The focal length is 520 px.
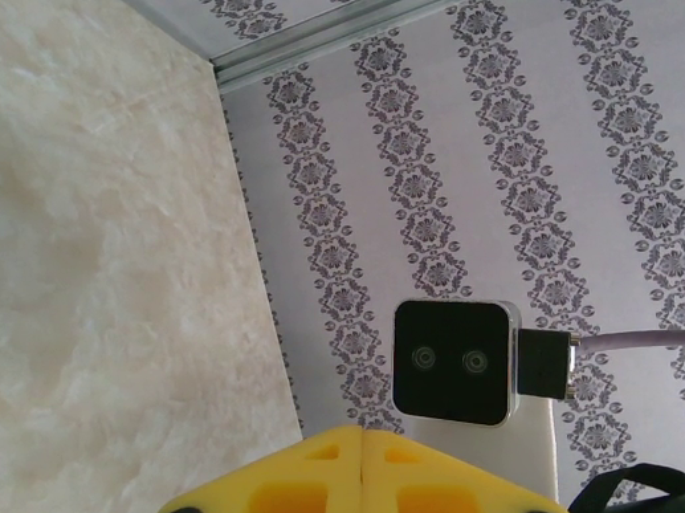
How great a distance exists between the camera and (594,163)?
62.6 centimetres

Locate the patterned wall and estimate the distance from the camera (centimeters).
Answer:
(604,142), 62.4 centimeters

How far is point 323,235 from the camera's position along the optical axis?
715mm

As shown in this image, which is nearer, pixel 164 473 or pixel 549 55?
pixel 164 473

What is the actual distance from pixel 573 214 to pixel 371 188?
0.257 meters

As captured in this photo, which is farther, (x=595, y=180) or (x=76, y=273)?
(x=595, y=180)

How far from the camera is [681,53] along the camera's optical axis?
0.605 m

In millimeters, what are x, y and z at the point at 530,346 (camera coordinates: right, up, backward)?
(64, -30, -174)

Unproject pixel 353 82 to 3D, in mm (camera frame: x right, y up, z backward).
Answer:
(15, 236, -713)

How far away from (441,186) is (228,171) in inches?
10.62

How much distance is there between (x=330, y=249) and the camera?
71.2 centimetres

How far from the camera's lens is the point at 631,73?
61.8 centimetres

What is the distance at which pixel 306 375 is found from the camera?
708 mm

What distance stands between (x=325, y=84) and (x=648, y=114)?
41.2 cm

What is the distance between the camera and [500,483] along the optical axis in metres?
0.071

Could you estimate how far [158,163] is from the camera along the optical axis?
496 millimetres

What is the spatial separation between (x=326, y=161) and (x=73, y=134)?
37.2 cm
